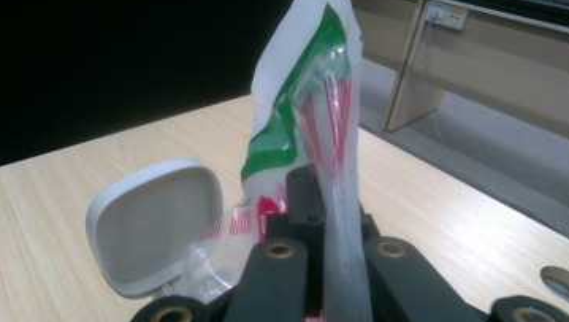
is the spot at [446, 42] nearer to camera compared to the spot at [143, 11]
no
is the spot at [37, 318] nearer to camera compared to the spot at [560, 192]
yes
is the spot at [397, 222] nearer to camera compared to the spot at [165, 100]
yes
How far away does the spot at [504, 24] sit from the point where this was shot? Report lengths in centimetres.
130.4
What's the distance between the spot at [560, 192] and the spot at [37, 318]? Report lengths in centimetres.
199.4
